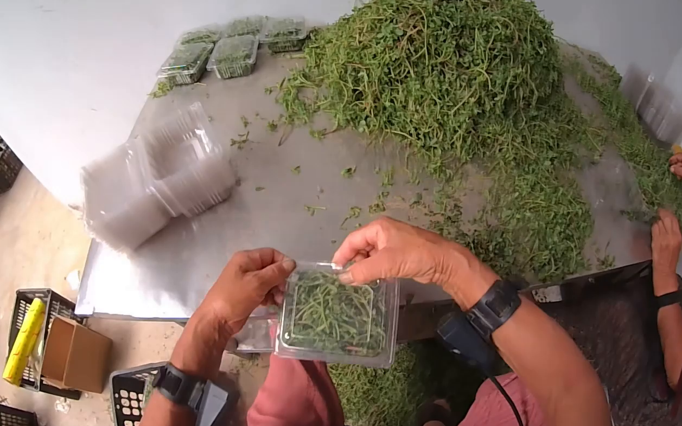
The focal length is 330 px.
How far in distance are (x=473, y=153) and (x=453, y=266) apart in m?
0.322

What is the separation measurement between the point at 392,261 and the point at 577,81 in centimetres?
90.9

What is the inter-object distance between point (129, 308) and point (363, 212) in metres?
0.391

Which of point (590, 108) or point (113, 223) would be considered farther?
point (590, 108)

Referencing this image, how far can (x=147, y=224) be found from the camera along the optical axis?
43.4cm

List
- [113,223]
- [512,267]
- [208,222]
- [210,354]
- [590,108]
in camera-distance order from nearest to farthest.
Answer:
[210,354] < [113,223] < [512,267] < [208,222] < [590,108]

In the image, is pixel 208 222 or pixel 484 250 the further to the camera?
pixel 208 222

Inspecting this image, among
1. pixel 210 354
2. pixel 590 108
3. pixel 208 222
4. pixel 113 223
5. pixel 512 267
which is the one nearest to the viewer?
pixel 210 354

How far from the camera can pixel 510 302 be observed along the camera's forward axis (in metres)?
0.288

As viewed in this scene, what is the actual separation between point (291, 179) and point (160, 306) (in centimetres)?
28.9

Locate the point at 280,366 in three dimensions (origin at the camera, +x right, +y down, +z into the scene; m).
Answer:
(-0.101, 0.257, 0.514)

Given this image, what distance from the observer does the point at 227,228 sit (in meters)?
0.496

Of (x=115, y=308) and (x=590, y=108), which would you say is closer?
(x=115, y=308)

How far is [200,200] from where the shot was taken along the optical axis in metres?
0.470

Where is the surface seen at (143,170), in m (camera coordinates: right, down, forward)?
(-0.285, -0.066, 0.423)

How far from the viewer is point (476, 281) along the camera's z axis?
30.6cm

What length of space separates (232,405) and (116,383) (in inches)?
16.59

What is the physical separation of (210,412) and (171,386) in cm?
5.1

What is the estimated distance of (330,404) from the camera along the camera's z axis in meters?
0.486

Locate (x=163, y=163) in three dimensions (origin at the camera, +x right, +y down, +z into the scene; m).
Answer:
(-0.285, -0.083, 0.482)

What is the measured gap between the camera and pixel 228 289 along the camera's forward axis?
325mm

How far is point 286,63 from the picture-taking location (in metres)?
0.742

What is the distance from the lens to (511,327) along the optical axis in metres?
0.284
